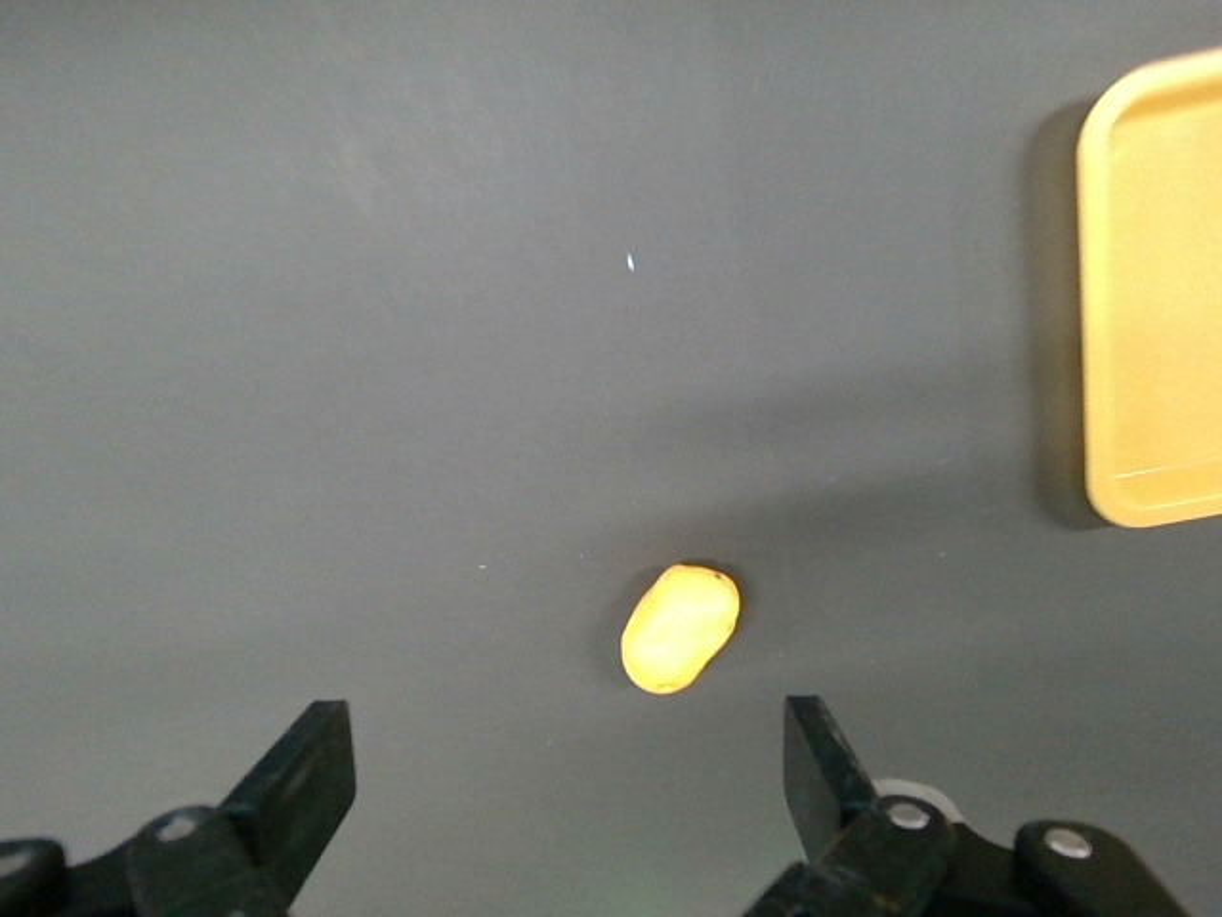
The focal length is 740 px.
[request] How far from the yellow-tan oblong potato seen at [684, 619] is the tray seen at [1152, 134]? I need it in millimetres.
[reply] About 389 millimetres apart.
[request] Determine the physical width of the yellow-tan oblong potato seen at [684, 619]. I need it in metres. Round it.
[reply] The yellow-tan oblong potato seen at [684, 619]: about 0.06 metres.
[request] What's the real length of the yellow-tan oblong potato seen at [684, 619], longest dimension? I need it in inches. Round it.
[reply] About 4 inches.
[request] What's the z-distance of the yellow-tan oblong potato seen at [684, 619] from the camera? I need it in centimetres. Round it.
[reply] Close to 47 centimetres.
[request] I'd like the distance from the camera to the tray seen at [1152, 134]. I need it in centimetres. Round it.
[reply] Approximately 42 centimetres.
